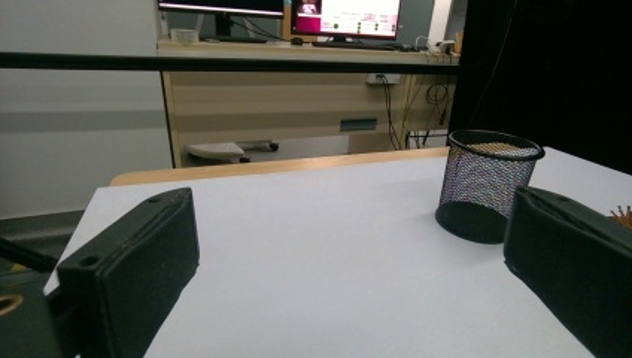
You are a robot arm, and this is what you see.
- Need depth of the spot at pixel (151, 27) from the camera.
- Approx. 1208 millimetres
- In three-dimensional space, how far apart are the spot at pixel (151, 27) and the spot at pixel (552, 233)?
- Approx. 1444 millimetres
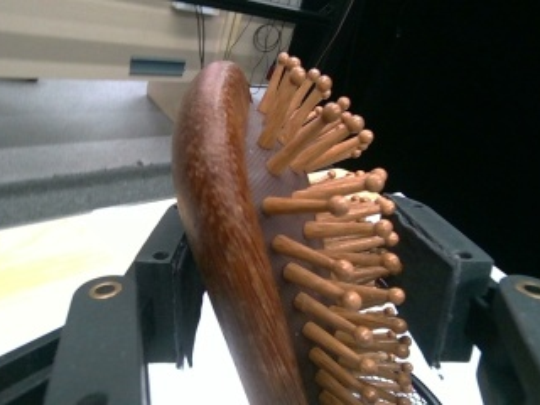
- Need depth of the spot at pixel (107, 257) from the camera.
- Approx. 298 millimetres
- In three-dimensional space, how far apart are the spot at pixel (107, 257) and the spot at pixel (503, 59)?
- Approx. 1188 millimetres
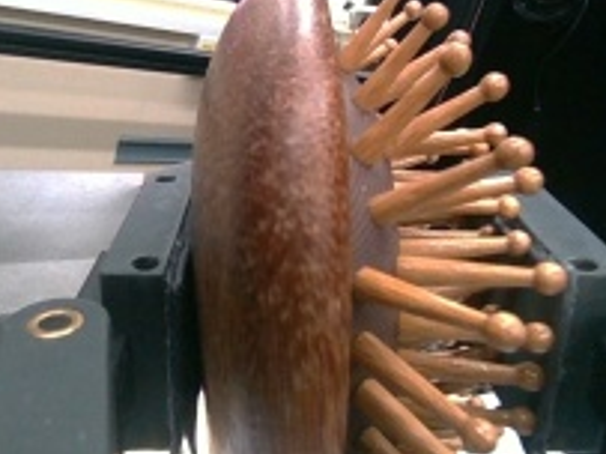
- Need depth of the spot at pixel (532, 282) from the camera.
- Approx. 82 millimetres
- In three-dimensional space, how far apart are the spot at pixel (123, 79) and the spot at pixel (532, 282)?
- Approx. 1376 millimetres
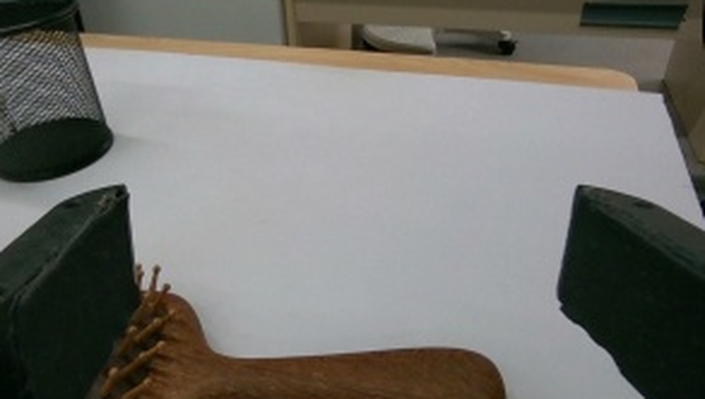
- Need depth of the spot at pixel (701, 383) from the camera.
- Approx. 74 millimetres
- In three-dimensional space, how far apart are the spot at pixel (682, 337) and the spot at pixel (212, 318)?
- Approx. 192 millimetres
